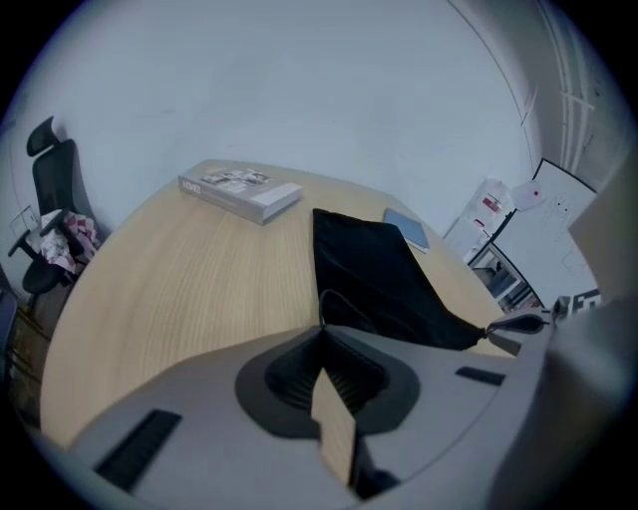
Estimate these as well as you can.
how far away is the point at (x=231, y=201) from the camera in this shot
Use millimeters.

Approximately 254 mm.

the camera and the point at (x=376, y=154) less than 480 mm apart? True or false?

false

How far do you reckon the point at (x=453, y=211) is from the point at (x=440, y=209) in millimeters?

Roughly 212 mm.

